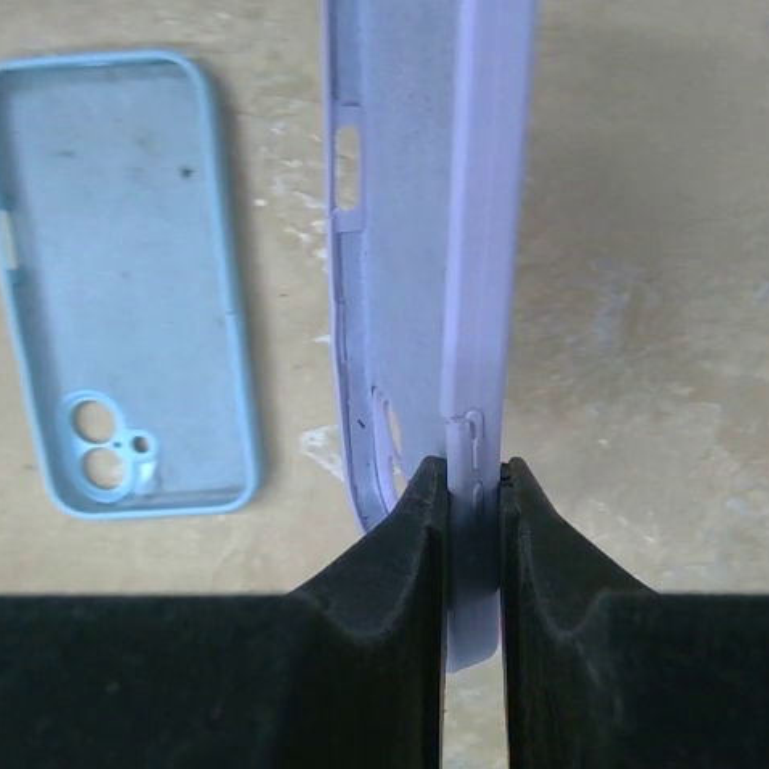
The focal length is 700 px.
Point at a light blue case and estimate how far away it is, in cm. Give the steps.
Location: (102, 160)
Edges: (86, 53), (152, 515)
Span in pixels = sqrt((152 - 86)^2 + (515 - 53)^2) = 467 px
Physical span: about 15.3 cm
Distance = focal length * physical span / span in pixels = 700 * 15.3 / 467 = 22.9 cm
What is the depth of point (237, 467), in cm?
24.8
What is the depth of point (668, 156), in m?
0.225
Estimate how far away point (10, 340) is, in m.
0.243
